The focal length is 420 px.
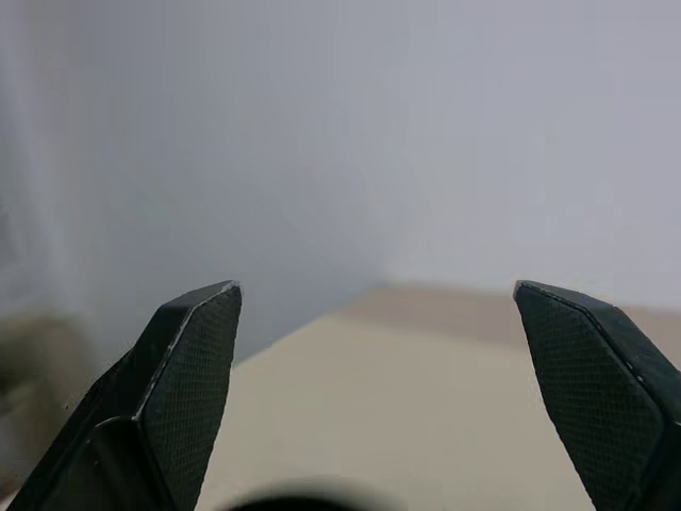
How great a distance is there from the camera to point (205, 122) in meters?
0.780

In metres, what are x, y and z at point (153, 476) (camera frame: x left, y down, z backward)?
(0.027, 0.032, -0.061)

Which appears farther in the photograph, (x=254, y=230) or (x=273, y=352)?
(x=254, y=230)

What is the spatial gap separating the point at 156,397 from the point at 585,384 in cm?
7.0

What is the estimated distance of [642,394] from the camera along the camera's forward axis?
2.37 inches

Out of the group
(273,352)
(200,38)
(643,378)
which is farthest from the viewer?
(200,38)

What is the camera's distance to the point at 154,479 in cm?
6.1

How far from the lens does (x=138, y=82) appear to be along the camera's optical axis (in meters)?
0.821

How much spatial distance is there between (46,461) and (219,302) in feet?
0.136

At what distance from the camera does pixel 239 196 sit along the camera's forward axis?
2.576 ft

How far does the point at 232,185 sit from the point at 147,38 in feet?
1.060

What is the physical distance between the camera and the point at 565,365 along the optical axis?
80mm

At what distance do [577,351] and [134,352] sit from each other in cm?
7.5

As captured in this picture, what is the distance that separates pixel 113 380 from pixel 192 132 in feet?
2.679

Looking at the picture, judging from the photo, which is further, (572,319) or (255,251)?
(255,251)

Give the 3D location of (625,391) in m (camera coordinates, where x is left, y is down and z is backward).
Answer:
(-0.043, 0.020, -0.063)

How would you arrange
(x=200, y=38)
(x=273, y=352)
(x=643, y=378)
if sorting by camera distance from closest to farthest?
1. (x=643, y=378)
2. (x=273, y=352)
3. (x=200, y=38)

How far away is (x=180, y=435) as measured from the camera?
0.219 feet

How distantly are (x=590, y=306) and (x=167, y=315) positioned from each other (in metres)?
0.075

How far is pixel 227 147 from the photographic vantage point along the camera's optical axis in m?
0.774

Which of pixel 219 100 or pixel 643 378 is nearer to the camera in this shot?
pixel 643 378

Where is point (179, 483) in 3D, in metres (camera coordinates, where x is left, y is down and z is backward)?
(0.026, 0.036, -0.066)

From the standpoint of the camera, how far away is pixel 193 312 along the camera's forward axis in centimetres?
7.4
